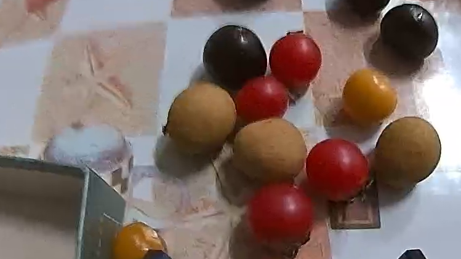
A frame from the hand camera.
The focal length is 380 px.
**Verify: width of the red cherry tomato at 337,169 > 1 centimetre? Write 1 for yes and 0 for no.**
1

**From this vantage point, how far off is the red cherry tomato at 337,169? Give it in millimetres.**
129 millimetres

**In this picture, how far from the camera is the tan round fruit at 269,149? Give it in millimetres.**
129 millimetres

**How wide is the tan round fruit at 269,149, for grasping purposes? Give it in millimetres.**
26 millimetres

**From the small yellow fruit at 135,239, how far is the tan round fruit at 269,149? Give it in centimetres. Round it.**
6 centimetres

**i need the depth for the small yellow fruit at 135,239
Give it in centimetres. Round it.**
12 centimetres

